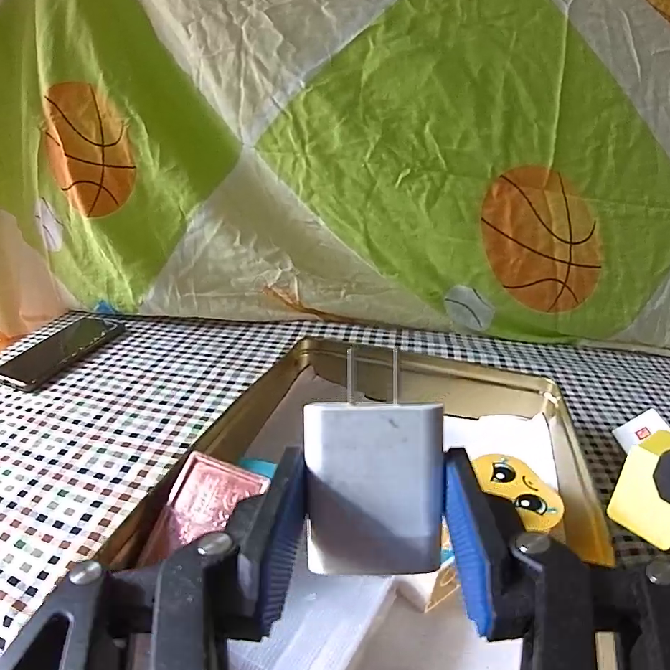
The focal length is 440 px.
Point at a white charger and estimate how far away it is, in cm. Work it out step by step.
Location: (376, 468)
Endpoints: (305, 460), (442, 460)
Size in the image = 442 − 305 = 137 px
Real size ≈ 3.6 cm
Distance = focal length × real size ÷ size in the image = 440 × 3.6 ÷ 137 = 11.6 cm
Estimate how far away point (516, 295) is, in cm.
46.4
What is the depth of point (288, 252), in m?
0.46
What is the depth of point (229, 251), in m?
0.45
